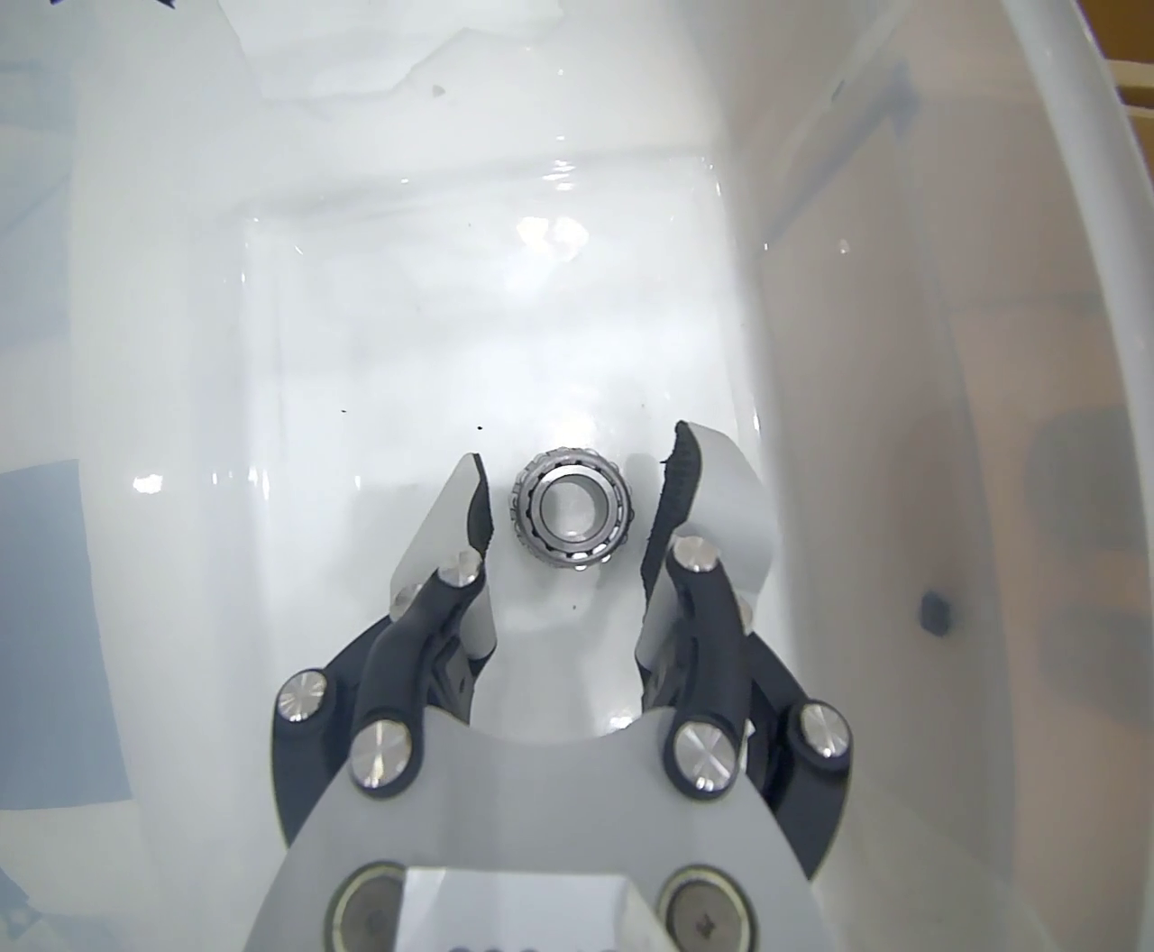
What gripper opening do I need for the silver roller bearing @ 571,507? That'd be about 35 millimetres.
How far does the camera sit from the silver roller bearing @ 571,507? Roughly 131 millimetres.
